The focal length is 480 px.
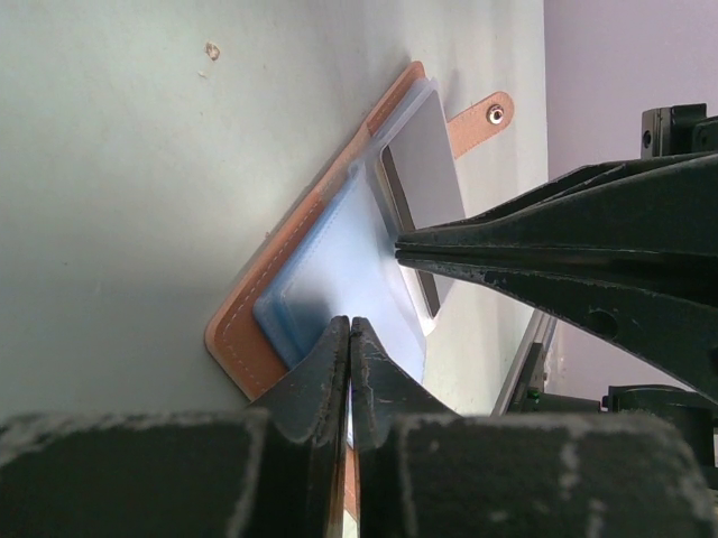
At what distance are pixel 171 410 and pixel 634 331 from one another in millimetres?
112

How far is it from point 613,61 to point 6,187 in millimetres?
651

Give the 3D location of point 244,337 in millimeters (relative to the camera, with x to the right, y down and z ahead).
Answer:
(-29, 17, 120)

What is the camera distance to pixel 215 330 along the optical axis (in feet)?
0.369

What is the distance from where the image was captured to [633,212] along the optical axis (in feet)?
0.366

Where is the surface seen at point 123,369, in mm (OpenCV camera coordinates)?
(-47, 20, 94)

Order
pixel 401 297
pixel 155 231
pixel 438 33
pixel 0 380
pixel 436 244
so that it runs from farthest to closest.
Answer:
1. pixel 438 33
2. pixel 401 297
3. pixel 436 244
4. pixel 155 231
5. pixel 0 380

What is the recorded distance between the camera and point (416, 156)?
197mm

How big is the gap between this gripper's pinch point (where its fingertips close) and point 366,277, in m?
0.024

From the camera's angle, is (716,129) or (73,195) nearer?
(73,195)

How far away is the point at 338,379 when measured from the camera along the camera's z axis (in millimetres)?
97

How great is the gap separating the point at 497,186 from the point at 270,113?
0.853 feet

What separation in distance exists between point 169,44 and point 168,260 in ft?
0.152

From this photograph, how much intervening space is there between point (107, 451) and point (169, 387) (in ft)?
0.255

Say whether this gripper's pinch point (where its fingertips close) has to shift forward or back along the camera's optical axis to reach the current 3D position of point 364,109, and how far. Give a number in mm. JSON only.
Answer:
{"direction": "forward", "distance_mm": 28}

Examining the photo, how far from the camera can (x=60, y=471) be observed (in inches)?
1.22

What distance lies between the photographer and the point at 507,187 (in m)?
0.387

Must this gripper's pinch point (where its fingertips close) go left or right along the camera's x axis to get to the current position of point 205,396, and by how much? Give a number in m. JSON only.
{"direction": "left", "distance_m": 0.033}

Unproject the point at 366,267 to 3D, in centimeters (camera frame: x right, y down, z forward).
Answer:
(0.2, -0.1, 16.7)

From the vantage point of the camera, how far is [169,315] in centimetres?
10.4

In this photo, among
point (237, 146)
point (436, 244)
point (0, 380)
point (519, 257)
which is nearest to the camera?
point (0, 380)

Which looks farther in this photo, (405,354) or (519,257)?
(405,354)

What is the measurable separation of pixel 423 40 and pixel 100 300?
0.192 metres

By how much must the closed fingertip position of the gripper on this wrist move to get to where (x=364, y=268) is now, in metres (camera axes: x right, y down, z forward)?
(0.005, -0.018, 0.017)

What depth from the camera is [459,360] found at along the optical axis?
0.944 ft

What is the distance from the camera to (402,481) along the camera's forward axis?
0.032m

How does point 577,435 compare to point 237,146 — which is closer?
point 577,435
